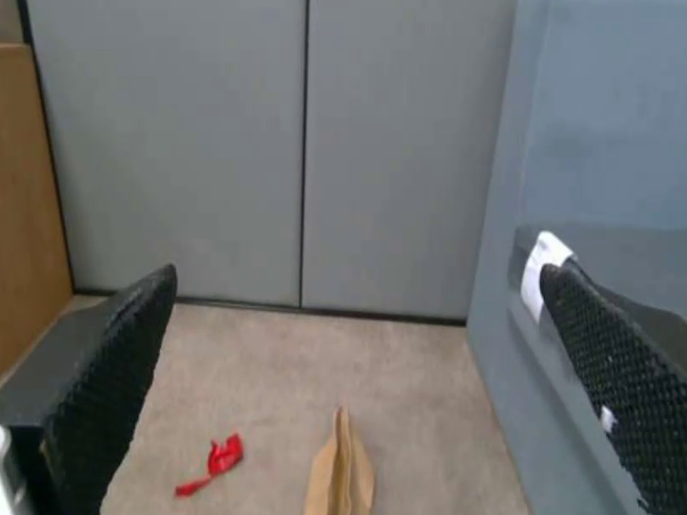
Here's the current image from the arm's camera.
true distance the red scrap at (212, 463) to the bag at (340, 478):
194mm.
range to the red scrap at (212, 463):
609mm.
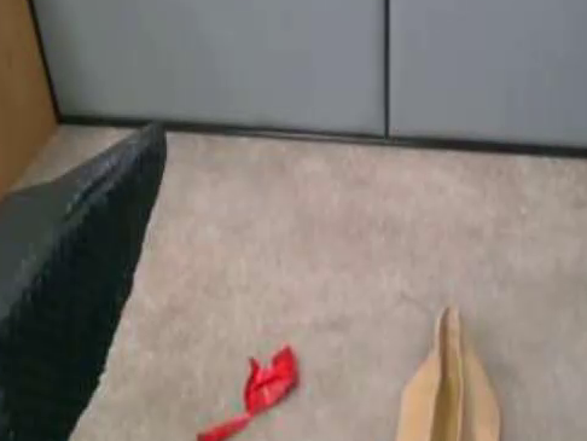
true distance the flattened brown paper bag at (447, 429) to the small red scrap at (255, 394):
193mm.
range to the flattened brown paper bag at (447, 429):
551mm.
